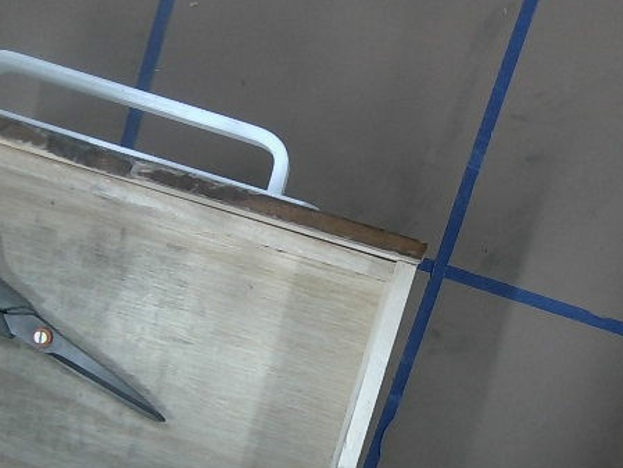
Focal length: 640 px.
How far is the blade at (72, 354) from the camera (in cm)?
35.1
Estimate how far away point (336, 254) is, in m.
0.32
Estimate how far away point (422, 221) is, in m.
0.47
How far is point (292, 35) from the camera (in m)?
0.45
